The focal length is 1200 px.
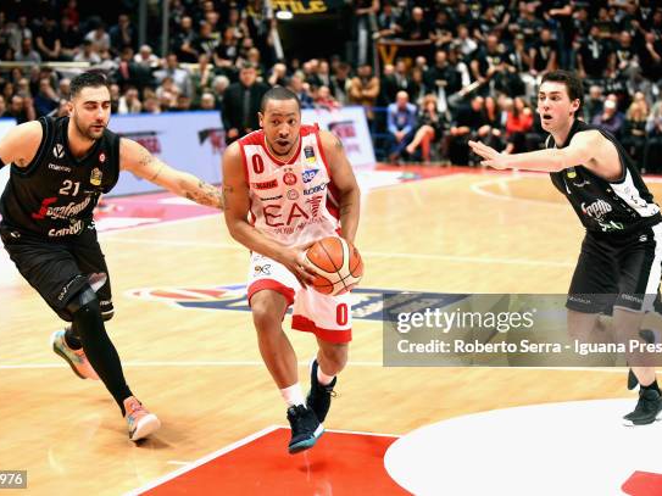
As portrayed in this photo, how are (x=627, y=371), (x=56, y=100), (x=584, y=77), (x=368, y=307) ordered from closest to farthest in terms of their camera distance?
(x=627, y=371) < (x=368, y=307) < (x=56, y=100) < (x=584, y=77)

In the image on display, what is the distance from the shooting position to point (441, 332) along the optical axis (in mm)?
7979

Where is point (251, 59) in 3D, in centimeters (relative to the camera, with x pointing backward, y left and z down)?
(-2223, 146, -349)

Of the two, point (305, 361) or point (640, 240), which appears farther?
point (305, 361)

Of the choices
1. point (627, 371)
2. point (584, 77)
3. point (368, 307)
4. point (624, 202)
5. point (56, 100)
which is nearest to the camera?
point (624, 202)

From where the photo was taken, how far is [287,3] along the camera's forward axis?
27.8 m

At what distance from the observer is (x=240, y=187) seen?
593cm

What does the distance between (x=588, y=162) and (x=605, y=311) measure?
0.84 metres

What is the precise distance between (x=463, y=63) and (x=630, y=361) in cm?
2006

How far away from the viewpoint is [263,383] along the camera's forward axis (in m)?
7.34

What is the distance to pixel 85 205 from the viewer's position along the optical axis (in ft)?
21.2

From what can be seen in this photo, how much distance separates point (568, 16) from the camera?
2672cm

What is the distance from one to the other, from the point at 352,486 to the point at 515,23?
920 inches

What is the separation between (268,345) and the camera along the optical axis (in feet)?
19.0

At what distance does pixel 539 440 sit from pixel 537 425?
0.98ft

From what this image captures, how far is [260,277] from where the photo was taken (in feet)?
19.5

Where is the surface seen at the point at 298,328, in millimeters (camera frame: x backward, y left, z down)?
(-6084, 166, 406)

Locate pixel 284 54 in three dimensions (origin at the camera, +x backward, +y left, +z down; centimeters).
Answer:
(-2858, 110, -460)

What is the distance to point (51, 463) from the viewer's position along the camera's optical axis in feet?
18.7

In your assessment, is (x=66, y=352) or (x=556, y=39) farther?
(x=556, y=39)

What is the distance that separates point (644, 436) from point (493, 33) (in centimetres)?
2104

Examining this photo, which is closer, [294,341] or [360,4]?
[294,341]

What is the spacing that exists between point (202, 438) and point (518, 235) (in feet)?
27.1
